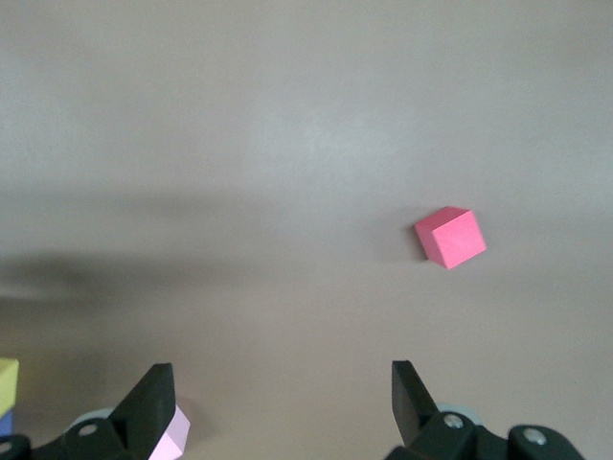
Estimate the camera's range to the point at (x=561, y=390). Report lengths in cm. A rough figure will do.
61
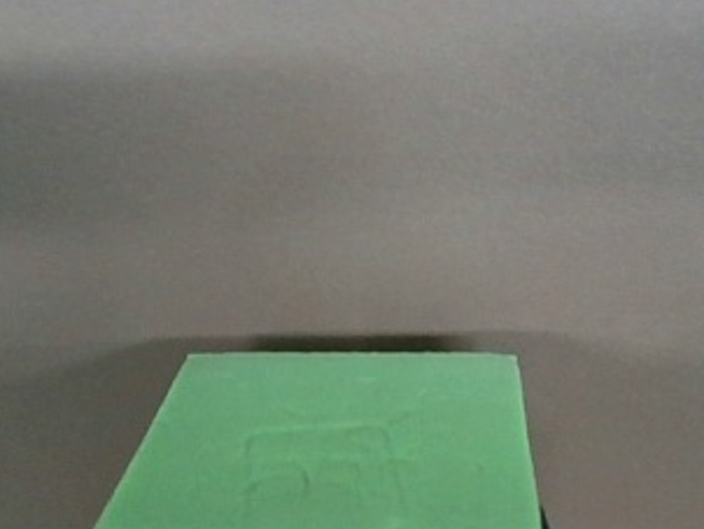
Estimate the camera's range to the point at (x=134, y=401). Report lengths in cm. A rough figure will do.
19
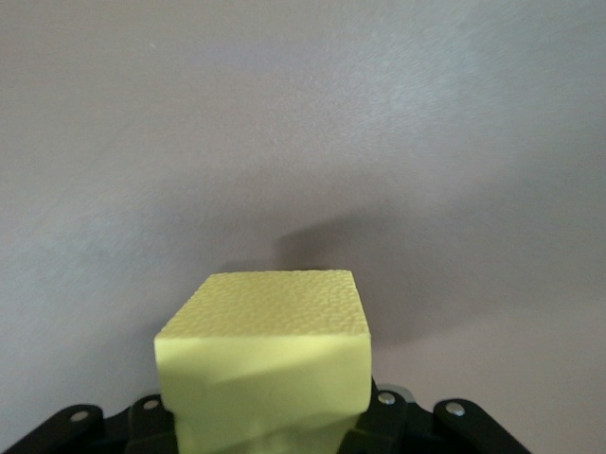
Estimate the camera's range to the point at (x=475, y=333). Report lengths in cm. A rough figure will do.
20
